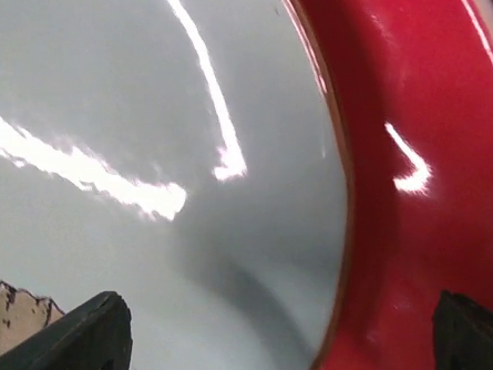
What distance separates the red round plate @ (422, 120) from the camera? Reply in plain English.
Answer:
Looking through the camera, the red round plate @ (422, 120) is about 3 inches away.
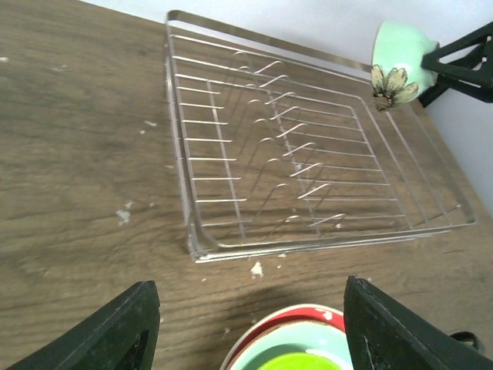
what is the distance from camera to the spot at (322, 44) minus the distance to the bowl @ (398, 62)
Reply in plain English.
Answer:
From the viewpoint, the spot at (322, 44) is farther than the bowl @ (398, 62) by approximately 11 inches.
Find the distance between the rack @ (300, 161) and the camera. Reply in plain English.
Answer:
The camera sees the rack @ (300, 161) at a depth of 19 inches.
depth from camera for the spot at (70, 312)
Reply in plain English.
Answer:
Seen from the camera, the spot at (70, 312) lies at a depth of 10 inches.
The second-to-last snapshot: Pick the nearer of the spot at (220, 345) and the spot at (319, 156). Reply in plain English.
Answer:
Looking at the spot at (220, 345) and the spot at (319, 156), the camera sits closer to the spot at (319, 156).
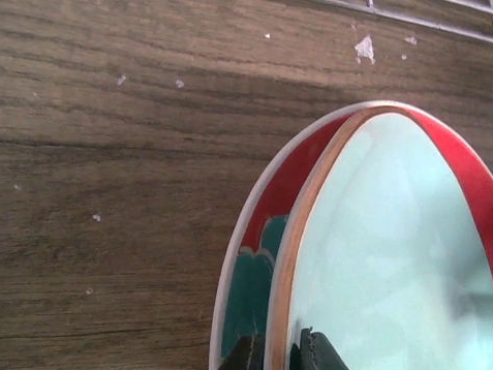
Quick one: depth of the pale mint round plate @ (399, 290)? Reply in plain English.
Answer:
The depth of the pale mint round plate @ (399, 290) is 7 inches.
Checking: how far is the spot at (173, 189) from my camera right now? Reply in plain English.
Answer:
The distance from the camera to the spot at (173, 189) comes out to 7 inches.
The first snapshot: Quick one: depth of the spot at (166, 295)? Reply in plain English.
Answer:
The spot at (166, 295) appears at a camera distance of 5 inches.
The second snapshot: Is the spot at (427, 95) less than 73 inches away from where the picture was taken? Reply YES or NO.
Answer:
YES
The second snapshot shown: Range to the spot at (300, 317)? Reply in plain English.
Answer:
The distance from the camera to the spot at (300, 317) is 12 inches.
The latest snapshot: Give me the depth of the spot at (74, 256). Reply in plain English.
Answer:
From the lens, the spot at (74, 256) is about 6 inches away.
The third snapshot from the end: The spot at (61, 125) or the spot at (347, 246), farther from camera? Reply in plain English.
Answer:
Of the two, the spot at (61, 125) and the spot at (347, 246), the farther is the spot at (61, 125).
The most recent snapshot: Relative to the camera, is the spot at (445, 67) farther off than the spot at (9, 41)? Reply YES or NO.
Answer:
YES
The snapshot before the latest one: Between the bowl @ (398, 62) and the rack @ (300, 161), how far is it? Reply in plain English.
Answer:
The vector from the rack @ (300, 161) to the bowl @ (398, 62) has a length of 8 inches.
